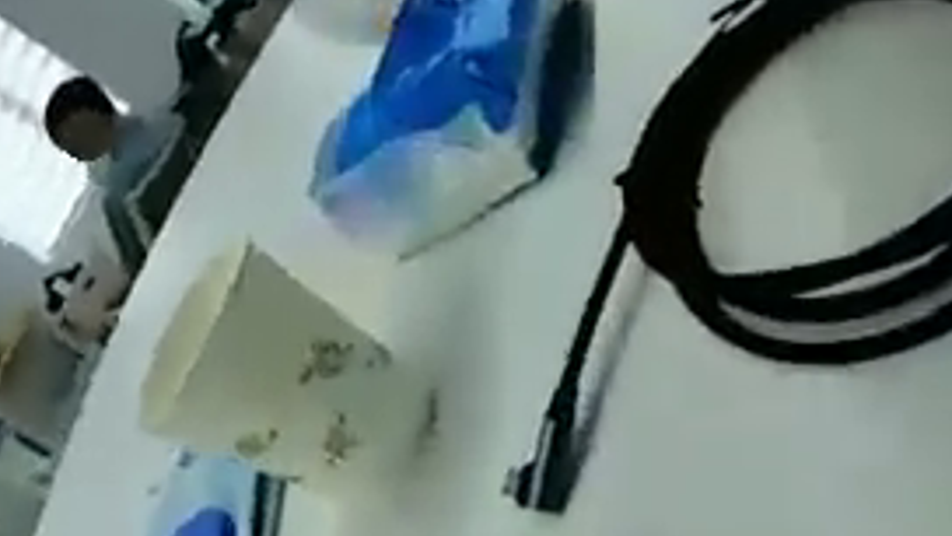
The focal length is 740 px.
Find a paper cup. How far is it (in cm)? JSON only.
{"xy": [281, 362], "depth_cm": 21.4}
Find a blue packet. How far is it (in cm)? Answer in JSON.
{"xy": [446, 103], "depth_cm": 28.2}
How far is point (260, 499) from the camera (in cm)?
30.4
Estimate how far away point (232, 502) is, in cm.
32.0
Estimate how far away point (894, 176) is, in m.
0.158
